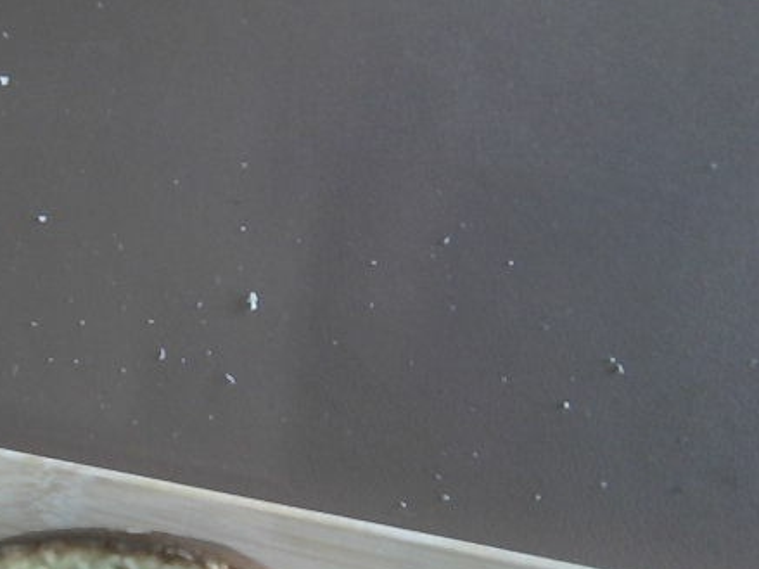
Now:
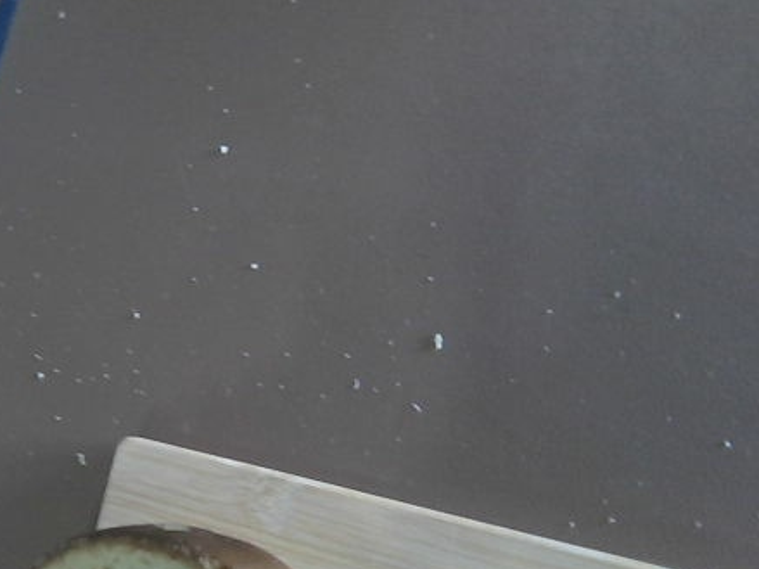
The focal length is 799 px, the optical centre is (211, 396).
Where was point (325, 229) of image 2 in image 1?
[122, 173]
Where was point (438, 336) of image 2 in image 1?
[252, 295]
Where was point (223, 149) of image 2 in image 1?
[4, 81]
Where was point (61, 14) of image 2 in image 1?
out of view
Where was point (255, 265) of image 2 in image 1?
[42, 217]
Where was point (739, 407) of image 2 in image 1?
[577, 363]
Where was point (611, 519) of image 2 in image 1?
[445, 497]
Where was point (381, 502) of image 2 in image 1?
[187, 492]
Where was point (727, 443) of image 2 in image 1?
[565, 404]
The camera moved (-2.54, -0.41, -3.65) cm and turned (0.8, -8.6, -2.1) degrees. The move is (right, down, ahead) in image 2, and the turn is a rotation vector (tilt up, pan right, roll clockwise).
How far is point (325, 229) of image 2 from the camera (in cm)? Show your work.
In image 1: (122, 173)
Lens distortion: small
With the camera's turn undone = (122, 173) rotated by (-0.8, 8.6, 2.1) degrees = (250, 185)
Disparity in x = 250 − 325 = -75 px
Pixels from centre = 250 − 211 = 39 px
Depth = (focal length × move right − pixels from centre × move ahead) ÷ disparity = (799 × (-2.54) − 39 × (-3.65)) ÷ (-75) = (-2029.46 − (-142.35)) ÷ (-75) = -1887.11 ÷ (-75) = 25.2 cm
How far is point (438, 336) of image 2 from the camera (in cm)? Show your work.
In image 1: (252, 295)
Lens distortion: small
With the camera's turn undone = (252, 295) rotated by (-0.8, 8.6, 2.1) degrees = (377, 308)
Disparity in x = 377 − 438 = -61 px
Pixels from centre = 377 − 211 = 166 px
Depth = (focal length × move right − pixels from centre × move ahead) ÷ disparity = (799 × (-2.54) − 166 × (-3.65)) ÷ (-61) = (-2029.46 − (-605.9)) ÷ (-61) = -1423.56 ÷ (-61) = 23.3 cm
